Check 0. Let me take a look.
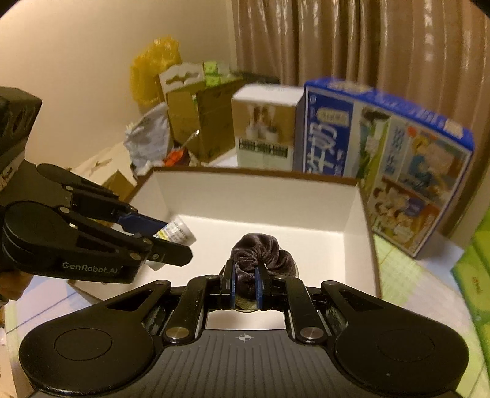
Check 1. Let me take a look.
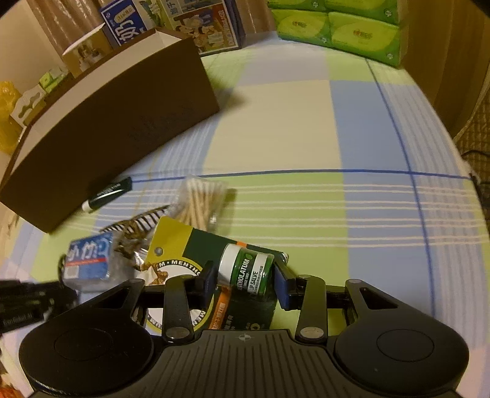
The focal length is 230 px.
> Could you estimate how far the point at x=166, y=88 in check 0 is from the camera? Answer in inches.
46.7 inches
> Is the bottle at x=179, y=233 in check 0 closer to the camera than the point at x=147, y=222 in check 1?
yes
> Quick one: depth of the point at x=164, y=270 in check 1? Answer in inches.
5.8 inches
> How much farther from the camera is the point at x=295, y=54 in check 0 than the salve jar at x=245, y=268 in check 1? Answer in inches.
40.7 inches
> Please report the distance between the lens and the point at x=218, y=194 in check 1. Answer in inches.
7.8 inches
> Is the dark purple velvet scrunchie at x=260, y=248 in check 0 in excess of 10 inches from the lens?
no
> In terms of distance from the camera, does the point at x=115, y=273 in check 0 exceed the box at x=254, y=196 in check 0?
no
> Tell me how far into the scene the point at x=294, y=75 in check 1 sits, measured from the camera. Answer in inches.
11.9 inches
